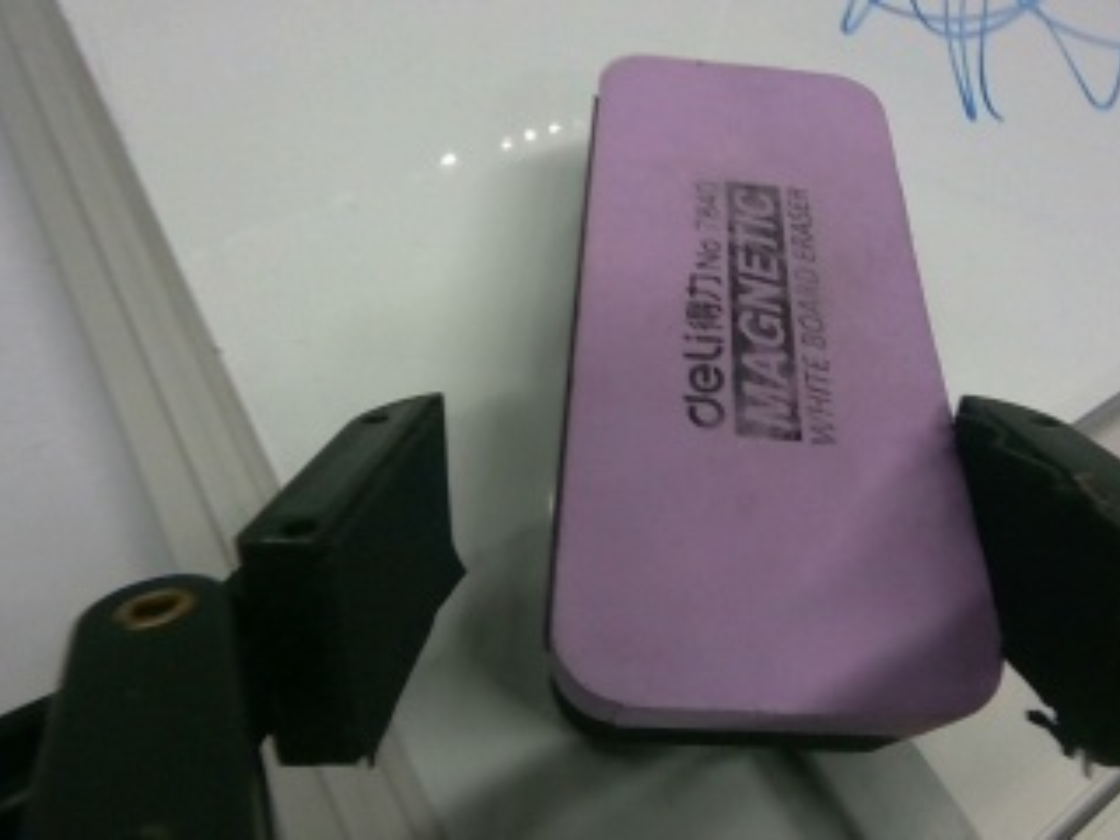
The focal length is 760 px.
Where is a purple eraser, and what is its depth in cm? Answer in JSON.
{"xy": [771, 603], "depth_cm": 8.3}
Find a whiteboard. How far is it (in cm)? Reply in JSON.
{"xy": [355, 134], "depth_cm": 15.6}
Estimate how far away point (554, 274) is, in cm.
14.7
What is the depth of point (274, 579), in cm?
6.6
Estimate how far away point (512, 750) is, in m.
0.111
